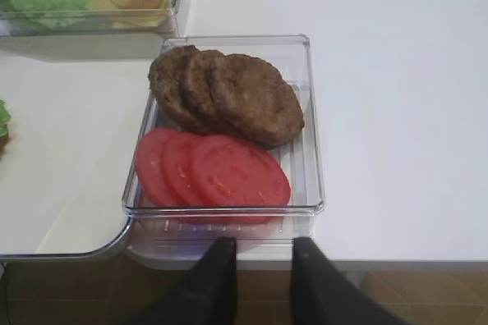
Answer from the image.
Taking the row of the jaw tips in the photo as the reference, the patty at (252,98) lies above it.
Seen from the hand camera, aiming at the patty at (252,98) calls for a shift up.
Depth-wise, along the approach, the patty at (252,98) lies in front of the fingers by 22 centimetres.
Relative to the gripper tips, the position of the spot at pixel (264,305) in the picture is lower.
